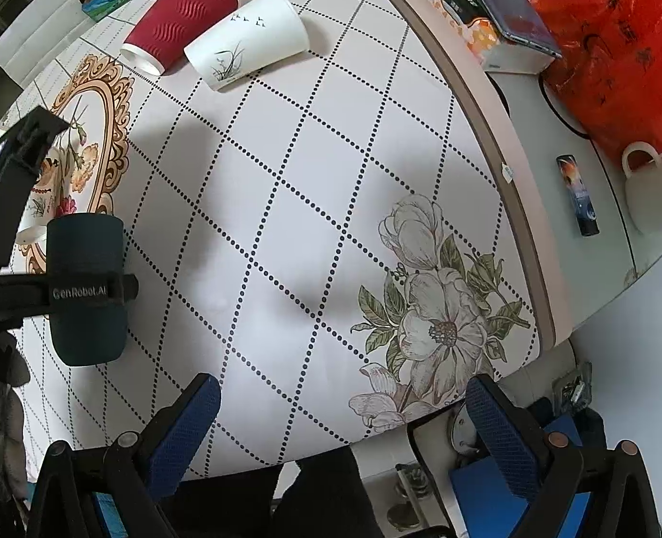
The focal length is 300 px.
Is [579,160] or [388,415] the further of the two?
[579,160]

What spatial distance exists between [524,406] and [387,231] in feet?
1.86

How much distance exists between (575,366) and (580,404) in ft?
0.33

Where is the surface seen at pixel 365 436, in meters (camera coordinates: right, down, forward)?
(0.025, 0.126, 0.196)

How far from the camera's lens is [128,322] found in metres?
0.20

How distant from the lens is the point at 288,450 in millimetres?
194

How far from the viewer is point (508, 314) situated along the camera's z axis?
20.3cm

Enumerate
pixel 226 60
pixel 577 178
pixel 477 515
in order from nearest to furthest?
1. pixel 226 60
2. pixel 577 178
3. pixel 477 515

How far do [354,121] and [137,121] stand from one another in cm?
21.2

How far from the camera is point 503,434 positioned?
6.9cm

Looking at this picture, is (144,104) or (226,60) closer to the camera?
(226,60)

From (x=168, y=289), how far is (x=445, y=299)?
8.33 inches

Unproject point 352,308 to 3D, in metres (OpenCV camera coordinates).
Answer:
(0.015, 0.028, 0.204)

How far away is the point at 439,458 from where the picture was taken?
475 mm

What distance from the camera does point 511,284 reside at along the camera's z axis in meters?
0.20

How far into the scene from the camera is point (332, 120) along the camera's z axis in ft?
0.71

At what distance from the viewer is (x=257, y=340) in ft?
0.66

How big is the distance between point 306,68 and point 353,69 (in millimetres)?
42

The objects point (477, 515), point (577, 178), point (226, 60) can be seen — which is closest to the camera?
point (226, 60)

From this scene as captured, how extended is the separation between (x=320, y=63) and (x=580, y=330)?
0.73 m

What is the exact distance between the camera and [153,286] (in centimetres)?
20.6

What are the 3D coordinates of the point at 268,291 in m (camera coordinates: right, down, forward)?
(-0.044, 0.016, 0.205)
